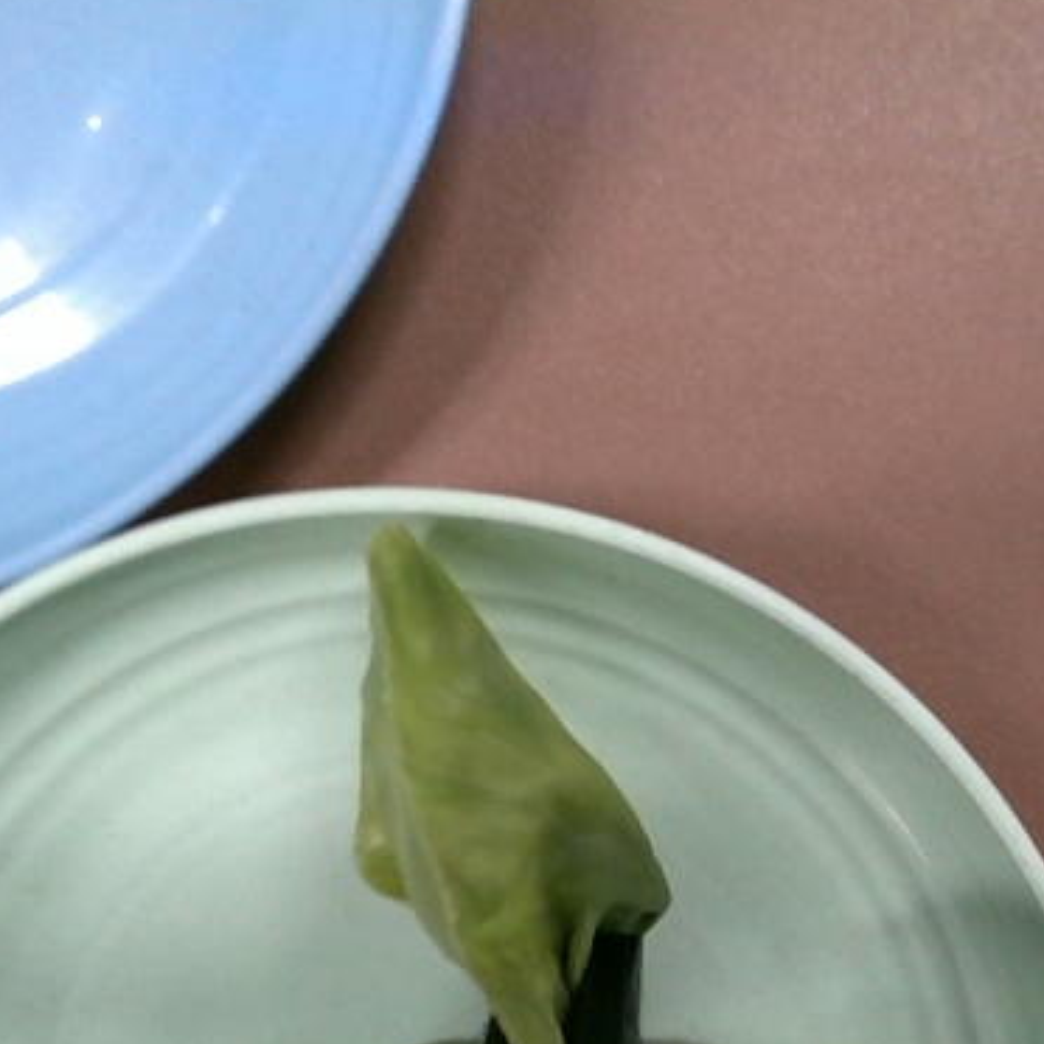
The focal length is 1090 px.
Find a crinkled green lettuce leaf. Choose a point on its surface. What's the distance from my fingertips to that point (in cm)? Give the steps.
Where the fingertips would meet: pixel (575, 986), depth ≈ 16.4 cm
Crinkled green lettuce leaf: pixel (495, 820), depth ≈ 12.0 cm
Forward = object depth − fingertip depth = 12.0 − 16.4 = -4.4 cm
Right of the fingertips ≈ -0.6 cm
Down from the fingertips ≈ -3.4 cm
Total distance = √(forward² + right² + down²) = √((-4.4)² + (-0.6)² + (-3.4)²) = 5.6 cm
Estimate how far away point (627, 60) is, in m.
0.16
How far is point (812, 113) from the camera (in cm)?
15.7
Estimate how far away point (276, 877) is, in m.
0.16
